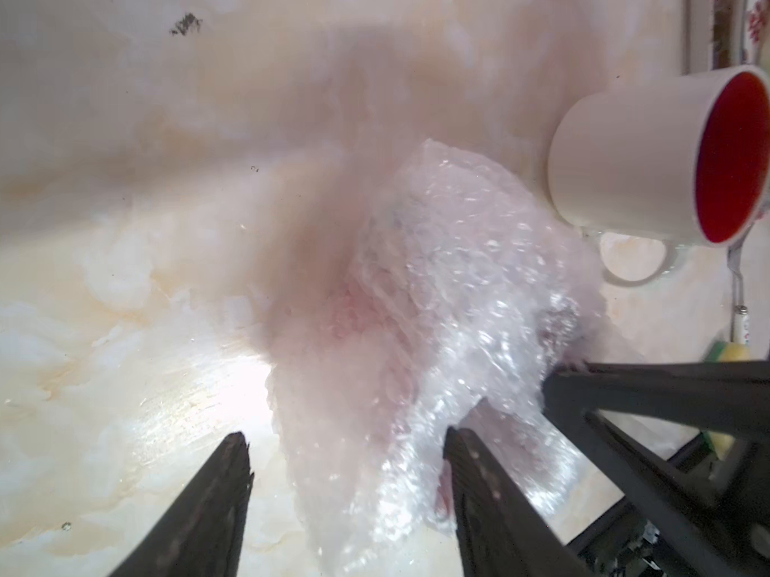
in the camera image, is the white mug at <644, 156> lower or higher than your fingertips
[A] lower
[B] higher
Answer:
B
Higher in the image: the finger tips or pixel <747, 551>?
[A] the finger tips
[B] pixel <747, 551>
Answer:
A
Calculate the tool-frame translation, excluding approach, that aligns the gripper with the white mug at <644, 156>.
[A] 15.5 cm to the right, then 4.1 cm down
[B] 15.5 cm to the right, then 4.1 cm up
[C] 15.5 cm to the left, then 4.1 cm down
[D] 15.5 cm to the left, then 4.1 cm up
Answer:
B
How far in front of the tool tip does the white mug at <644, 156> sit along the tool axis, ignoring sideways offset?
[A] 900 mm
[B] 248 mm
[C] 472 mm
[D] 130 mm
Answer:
D
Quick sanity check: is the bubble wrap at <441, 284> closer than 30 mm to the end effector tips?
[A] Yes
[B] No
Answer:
B
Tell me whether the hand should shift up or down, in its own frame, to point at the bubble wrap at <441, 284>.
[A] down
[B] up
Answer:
B
